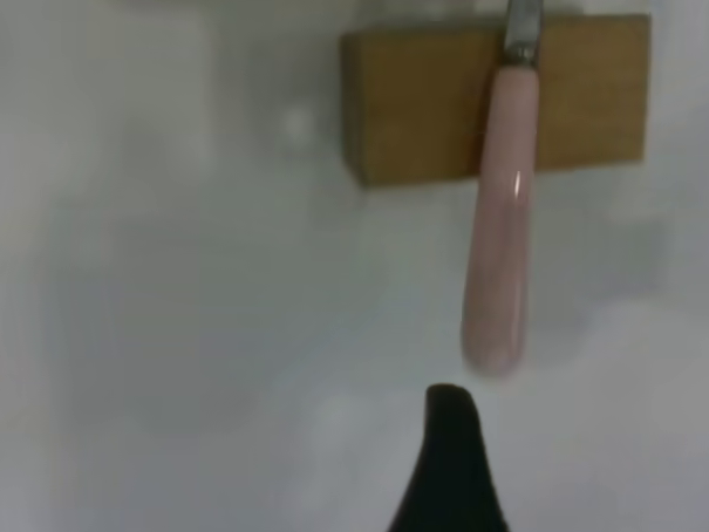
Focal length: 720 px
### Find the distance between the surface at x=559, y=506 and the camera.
That's 232 millimeters.

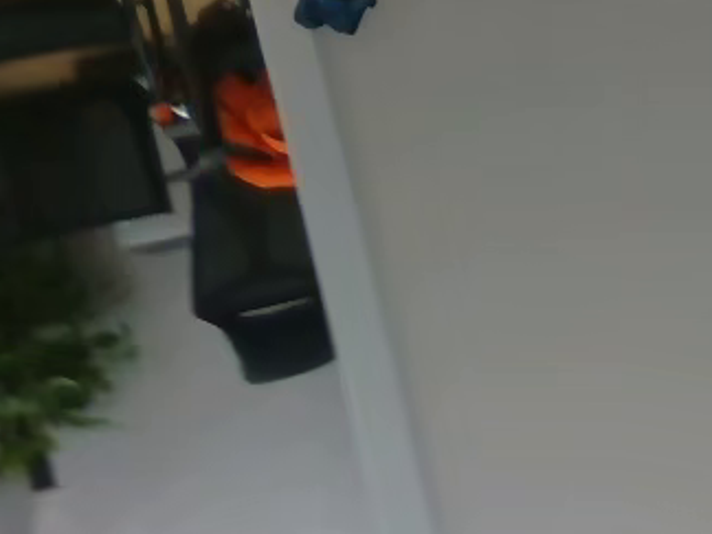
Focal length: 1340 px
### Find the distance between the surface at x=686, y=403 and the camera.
That's 1369 millimeters.

